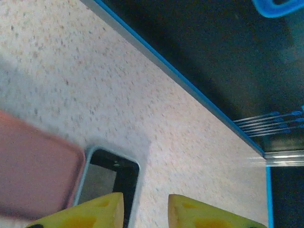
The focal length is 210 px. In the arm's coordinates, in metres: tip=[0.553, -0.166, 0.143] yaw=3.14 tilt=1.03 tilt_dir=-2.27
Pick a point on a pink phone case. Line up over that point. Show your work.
Pink phone case: at (20, 167)
Going straight down, the gripper lands at: (38, 192)
Gap right in the image ≈ -0.017 m
Gap up in the image ≈ 0.021 m
Image right, in the arm's axes = (cos(yaw), sin(yaw)) = (cos(3.14), sin(3.14)) = (-1.000, 0.002)
Image up, in the arm's axes = (-sin(yaw), cos(yaw)) = (-0.002, -1.000)
Move = gap right · image right + gap up · image up = -0.017 · (-1.000, 0.002) + 0.021 · (-0.002, -1.000) = (0.017, -0.021) m
New position = tip + move = (0.553, -0.166) + (0.017, -0.021) = (0.570, -0.187) m
Length of the move = √(0.017² + (-0.021)²) = 0.027 m
Lined up already (within 0.02 m)? 0.027 ≥ 0.02, so no
